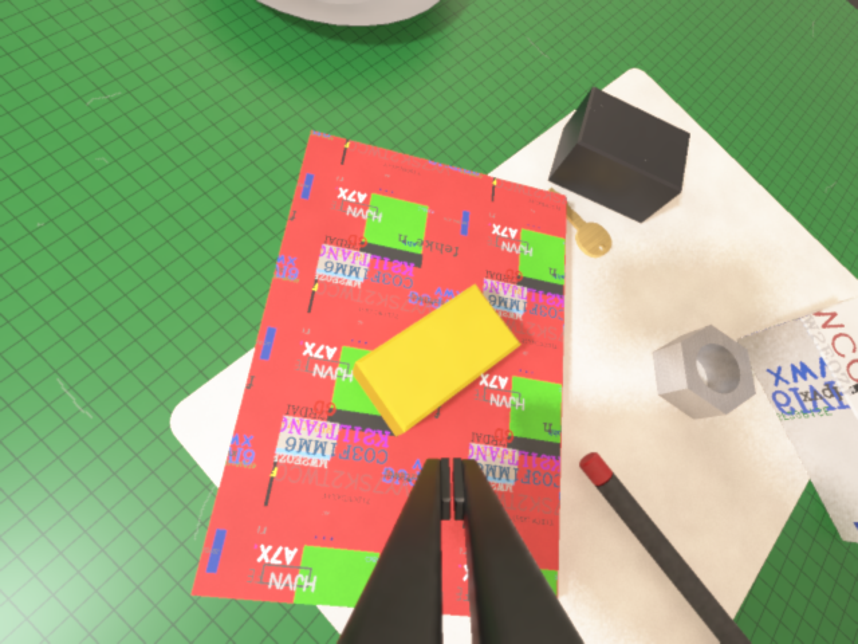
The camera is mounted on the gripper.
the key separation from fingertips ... 179 millimeters
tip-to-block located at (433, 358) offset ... left 5 millimeters, up 1 millimeter, forward 58 millimeters
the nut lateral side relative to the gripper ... right
